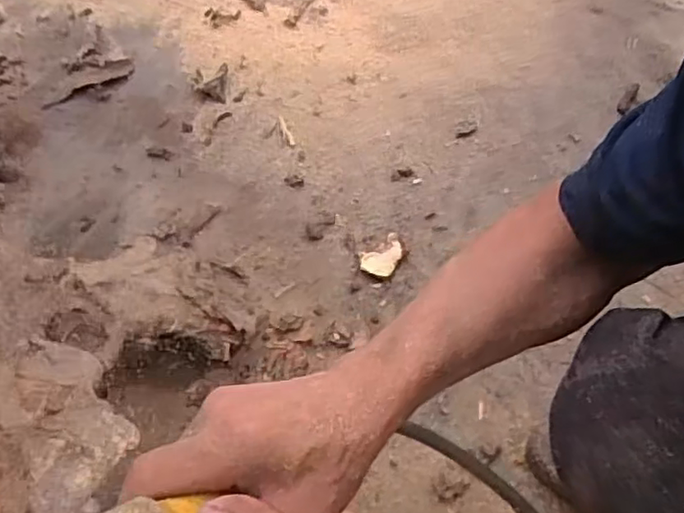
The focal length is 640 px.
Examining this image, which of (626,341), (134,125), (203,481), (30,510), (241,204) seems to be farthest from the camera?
(134,125)

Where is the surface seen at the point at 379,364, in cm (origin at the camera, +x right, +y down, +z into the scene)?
(2.1, 6.0, 35.4)

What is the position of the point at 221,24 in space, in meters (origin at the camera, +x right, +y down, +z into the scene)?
(-0.219, -0.424, 1.186)

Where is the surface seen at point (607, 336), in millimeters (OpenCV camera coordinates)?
(149, 45, 349)

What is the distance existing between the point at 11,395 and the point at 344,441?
0.257 meters

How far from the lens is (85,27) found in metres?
1.198

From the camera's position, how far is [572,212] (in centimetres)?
39.5

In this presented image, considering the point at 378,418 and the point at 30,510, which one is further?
the point at 30,510

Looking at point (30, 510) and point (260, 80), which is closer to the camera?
point (30, 510)

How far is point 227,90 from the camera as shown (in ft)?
3.514

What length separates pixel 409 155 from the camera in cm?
96.1

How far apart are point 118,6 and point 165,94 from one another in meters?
0.287

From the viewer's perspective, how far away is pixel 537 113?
992mm

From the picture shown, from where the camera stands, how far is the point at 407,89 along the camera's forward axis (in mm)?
1050

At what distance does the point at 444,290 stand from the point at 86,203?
0.746m

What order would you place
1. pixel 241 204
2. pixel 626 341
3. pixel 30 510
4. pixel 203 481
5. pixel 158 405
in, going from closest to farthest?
pixel 203 481
pixel 626 341
pixel 30 510
pixel 158 405
pixel 241 204

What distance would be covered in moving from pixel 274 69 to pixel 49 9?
19.32 inches

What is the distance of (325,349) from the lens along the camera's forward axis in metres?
0.789

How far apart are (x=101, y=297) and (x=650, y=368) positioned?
0.504 m

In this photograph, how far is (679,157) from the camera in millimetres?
315

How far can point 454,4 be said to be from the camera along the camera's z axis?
1182mm

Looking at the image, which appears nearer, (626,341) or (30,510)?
(626,341)

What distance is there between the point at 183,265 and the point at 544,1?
0.854 m
